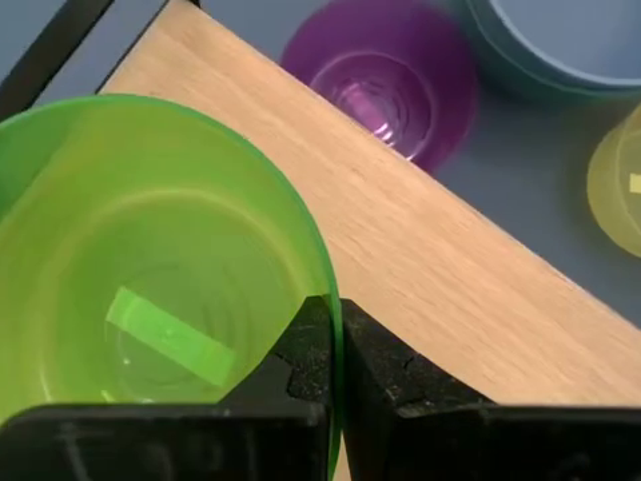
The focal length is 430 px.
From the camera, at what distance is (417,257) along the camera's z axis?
13.4 centimetres

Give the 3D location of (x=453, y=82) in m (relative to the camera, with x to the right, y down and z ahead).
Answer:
(0.087, -0.104, 0.292)

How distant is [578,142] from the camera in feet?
0.962

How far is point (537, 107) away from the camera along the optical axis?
29.4cm

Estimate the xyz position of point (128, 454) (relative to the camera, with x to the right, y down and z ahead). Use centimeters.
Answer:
(-1.6, 1.8, 3.4)

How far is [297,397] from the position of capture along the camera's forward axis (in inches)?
2.38

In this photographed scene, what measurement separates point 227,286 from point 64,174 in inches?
2.33

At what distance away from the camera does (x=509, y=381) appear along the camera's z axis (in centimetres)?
13.2

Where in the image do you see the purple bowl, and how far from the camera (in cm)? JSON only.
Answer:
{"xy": [385, 74], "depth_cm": 29.5}

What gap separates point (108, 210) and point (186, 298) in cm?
3.8

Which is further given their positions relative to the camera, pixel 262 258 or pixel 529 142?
pixel 529 142

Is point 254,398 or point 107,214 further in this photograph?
point 107,214

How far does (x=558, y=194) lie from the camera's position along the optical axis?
0.291 metres

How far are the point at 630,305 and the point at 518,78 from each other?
159 millimetres

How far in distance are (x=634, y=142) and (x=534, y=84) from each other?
0.088m

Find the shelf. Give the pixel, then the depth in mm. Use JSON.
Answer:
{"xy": [445, 254], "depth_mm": 135}

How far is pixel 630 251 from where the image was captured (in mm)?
287

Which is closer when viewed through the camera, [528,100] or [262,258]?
[262,258]

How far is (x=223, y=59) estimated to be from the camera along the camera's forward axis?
13.8cm
